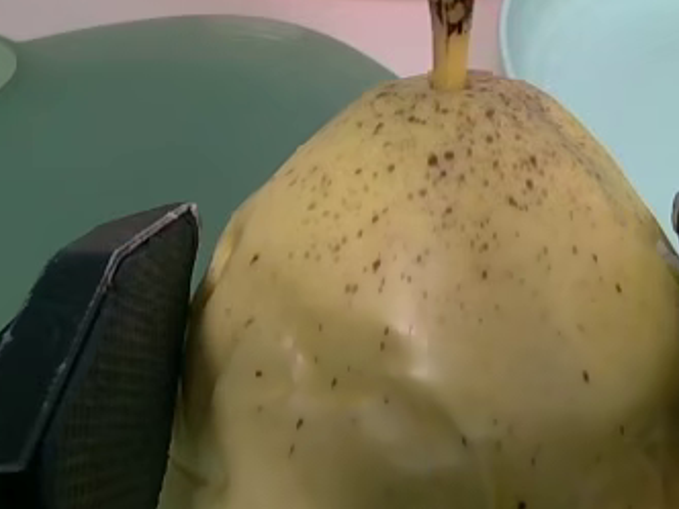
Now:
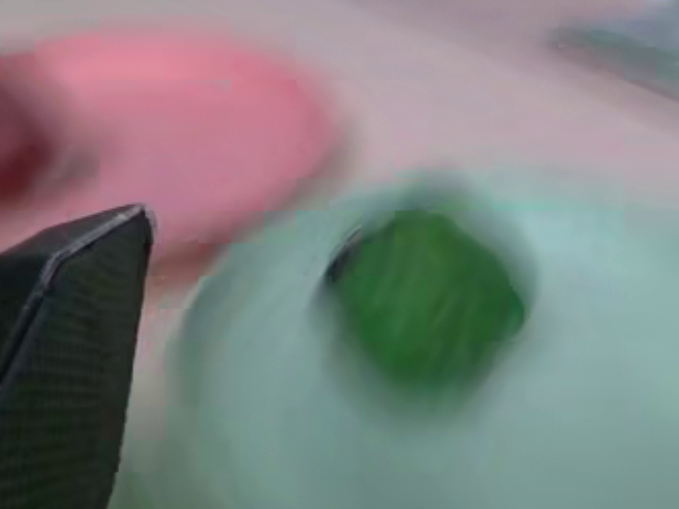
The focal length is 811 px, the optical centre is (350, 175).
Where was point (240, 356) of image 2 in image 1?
[545, 64]
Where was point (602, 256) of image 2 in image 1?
out of view
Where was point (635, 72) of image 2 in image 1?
out of view
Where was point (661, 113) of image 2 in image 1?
out of view
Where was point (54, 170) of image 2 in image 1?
out of view
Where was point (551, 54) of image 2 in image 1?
out of view
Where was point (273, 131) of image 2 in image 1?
out of view
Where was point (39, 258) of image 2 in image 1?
on the gripper
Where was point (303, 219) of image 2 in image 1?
out of view
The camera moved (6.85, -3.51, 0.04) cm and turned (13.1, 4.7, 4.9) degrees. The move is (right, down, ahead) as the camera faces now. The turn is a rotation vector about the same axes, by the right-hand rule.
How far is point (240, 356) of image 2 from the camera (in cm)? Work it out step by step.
Same point in image 1: (545, 64)
Lens distortion: small
With the camera's turn undone = (545, 64) rotated by (-13.1, -4.7, -4.9) degrees = (472, 237)
Parallax in x = 472 - 240 = 232 px
Pixels from centre = 472 - 350 = 122 px
Depth = (focal length × move right - pixels from centre × move ahead) / parallax = (811 × 6.85 - 122 × 0.04) / 232 = (5555.35 - 4.88) / 232 = 5550.47 / 232 = 23.9 cm
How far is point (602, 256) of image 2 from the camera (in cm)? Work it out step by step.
Same point in image 1: out of view, so can't triangulate
Depth by eye ≈ 28.7 cm
